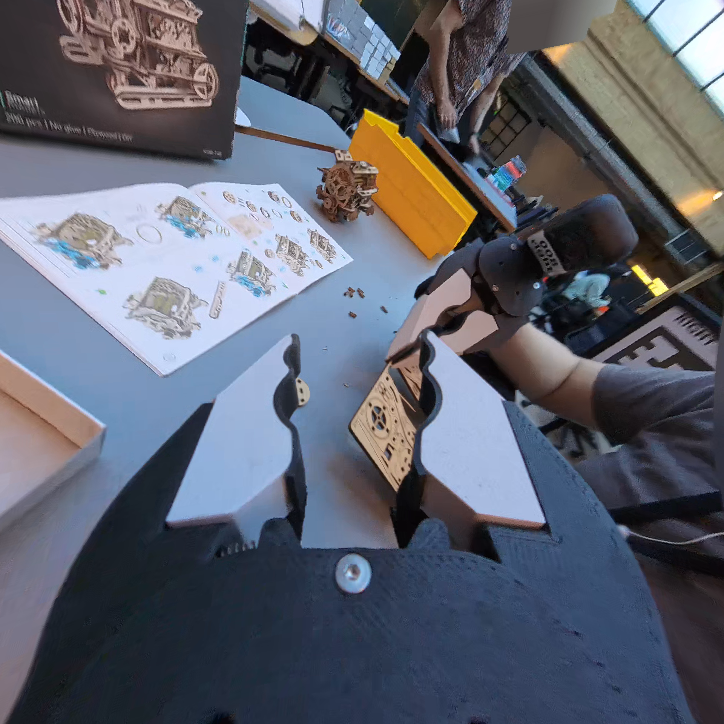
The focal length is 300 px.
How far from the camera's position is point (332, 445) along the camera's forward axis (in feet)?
0.758

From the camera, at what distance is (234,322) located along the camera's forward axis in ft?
0.772

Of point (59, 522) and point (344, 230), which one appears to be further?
point (344, 230)

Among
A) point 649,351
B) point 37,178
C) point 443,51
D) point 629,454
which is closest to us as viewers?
point 37,178

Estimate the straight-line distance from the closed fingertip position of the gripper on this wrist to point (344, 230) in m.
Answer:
0.358

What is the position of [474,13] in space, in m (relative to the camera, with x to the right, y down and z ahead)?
(0.550, -1.696, 1.478)

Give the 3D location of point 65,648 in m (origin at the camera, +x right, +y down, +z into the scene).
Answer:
(-0.045, 0.043, 0.046)

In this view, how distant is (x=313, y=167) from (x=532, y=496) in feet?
1.959

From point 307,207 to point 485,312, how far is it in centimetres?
29.3

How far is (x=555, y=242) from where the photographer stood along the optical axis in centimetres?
22.9

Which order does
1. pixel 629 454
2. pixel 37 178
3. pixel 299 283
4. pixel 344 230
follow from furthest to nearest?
1. pixel 344 230
2. pixel 629 454
3. pixel 299 283
4. pixel 37 178

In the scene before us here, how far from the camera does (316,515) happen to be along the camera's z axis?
0.193m

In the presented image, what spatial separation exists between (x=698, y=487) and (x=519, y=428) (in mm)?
324

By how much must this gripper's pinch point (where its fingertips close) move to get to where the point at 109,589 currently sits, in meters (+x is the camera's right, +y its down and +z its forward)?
(-0.043, 0.053, -0.101)

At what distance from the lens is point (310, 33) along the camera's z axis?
0.406 metres

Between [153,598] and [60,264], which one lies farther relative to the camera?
[60,264]

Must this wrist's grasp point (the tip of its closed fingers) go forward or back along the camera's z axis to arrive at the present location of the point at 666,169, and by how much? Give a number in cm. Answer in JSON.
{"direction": "forward", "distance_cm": 482.9}

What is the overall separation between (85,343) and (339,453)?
0.555ft

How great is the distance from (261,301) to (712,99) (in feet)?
25.408

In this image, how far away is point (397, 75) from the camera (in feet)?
16.301

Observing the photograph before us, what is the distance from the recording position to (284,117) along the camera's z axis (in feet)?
1.880

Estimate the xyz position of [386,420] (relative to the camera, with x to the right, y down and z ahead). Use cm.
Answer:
(1.8, 4.3, 22.5)

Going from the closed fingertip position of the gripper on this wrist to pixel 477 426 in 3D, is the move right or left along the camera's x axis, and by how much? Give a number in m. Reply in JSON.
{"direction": "right", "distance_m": 0.032}

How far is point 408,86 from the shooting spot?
4938 mm

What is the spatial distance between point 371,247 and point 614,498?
442 millimetres

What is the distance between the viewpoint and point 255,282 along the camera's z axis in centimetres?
26.7

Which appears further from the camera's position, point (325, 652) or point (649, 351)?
point (649, 351)
